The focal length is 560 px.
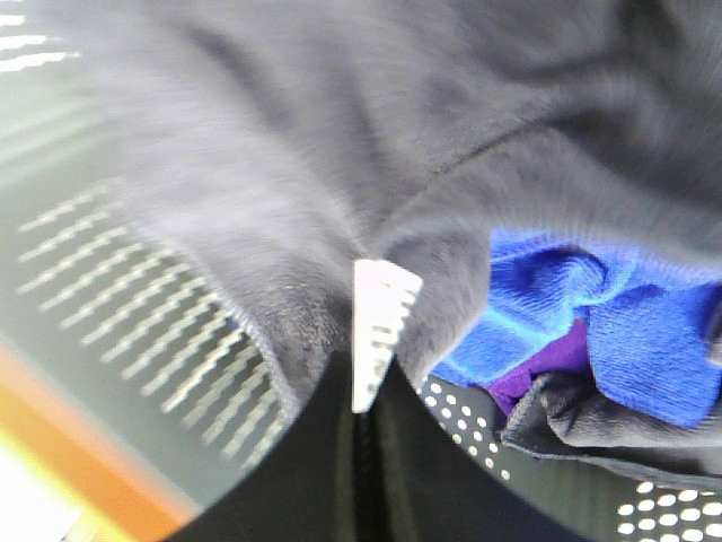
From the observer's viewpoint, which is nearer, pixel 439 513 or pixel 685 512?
pixel 439 513

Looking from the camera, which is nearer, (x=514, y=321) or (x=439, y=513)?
(x=439, y=513)

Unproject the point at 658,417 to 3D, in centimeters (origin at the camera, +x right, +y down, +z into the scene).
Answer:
(11.6, 6.6, 21.7)

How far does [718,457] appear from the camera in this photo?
0.232 meters

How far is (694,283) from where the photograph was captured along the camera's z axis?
7.69 inches

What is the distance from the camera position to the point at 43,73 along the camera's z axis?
0.814ft

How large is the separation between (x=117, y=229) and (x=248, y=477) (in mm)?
220

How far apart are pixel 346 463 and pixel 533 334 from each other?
0.168 meters

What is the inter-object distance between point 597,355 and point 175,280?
19.1cm

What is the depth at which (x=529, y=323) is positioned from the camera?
0.223 metres

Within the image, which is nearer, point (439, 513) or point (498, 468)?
point (439, 513)

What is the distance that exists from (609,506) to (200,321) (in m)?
0.223

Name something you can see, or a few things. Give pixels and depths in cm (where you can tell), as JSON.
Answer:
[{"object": "blue cloth", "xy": [649, 352], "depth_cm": 21.7}, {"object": "dark charcoal towel", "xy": [372, 124]}, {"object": "grey perforated basket", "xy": [124, 305], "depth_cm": 24.7}, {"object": "purple cloth", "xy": [553, 361], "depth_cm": 29.2}]

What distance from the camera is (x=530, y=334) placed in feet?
0.751

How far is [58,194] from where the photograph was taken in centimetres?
25.9

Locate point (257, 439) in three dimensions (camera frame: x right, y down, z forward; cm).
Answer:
(-4.4, 8.4, 24.3)

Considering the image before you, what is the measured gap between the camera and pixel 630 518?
10.72 inches

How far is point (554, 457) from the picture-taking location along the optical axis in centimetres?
29.0
